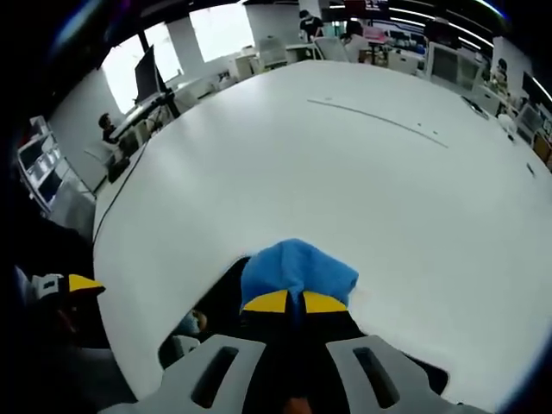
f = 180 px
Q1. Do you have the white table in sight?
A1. Yes

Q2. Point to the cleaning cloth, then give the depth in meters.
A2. [297, 269], 0.122 m

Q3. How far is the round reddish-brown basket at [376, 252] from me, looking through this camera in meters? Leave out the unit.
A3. No round reddish-brown basket in this image

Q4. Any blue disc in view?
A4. No

